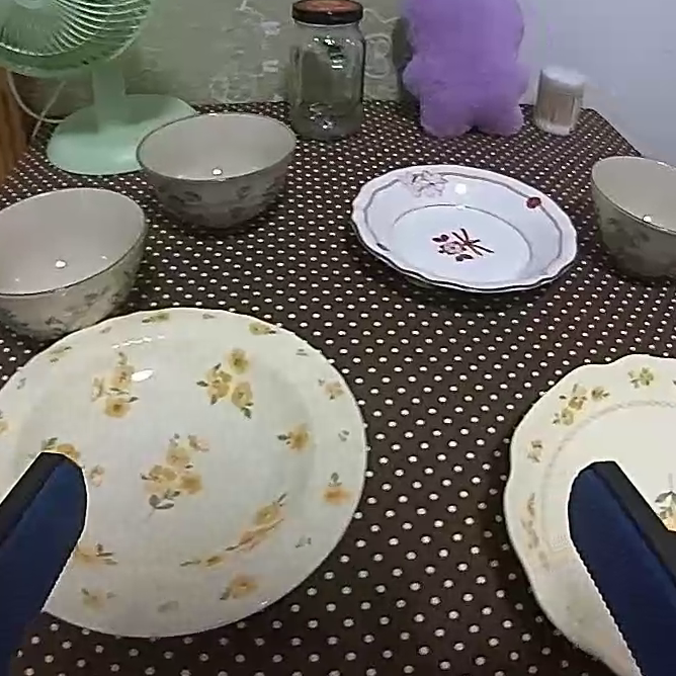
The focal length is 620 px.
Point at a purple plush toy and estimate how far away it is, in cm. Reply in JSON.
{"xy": [462, 23], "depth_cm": 60.2}
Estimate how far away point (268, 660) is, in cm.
23.6
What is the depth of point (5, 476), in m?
0.27
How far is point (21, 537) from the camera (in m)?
0.08
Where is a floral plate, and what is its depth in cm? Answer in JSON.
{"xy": [469, 229], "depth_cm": 49.5}
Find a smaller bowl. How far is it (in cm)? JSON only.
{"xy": [53, 265], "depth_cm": 40.3}
